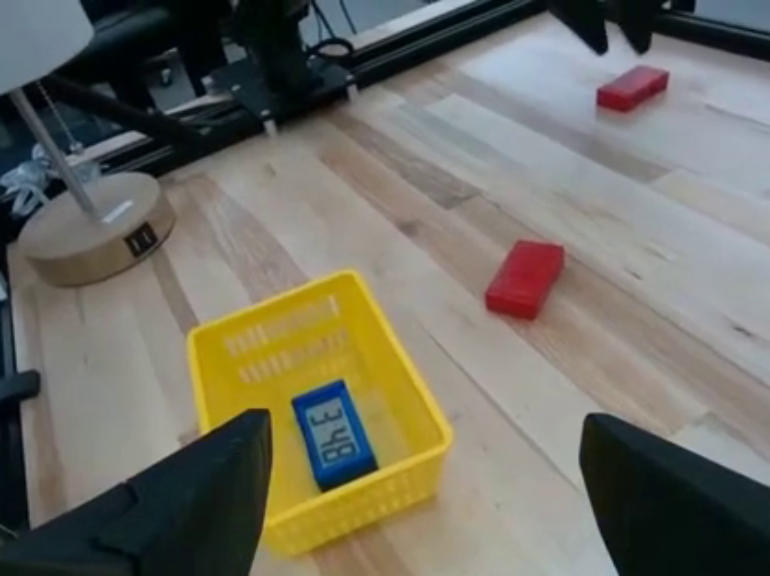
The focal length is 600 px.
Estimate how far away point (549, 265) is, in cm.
40.6
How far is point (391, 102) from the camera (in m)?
0.677
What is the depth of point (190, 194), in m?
0.622
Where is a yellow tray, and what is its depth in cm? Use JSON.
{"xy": [308, 339], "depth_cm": 38.9}
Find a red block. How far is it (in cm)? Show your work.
Pixel: (516, 293)
Endpoints: (502, 266), (547, 290)
Size in pixels = √((547 − 502)² + (290 − 266)²) = 51 px
Physical size ≈ 3.6 cm
Distance = focal length × physical size / size in pixels = 600 × 3.6 / 51 = 42.4 cm
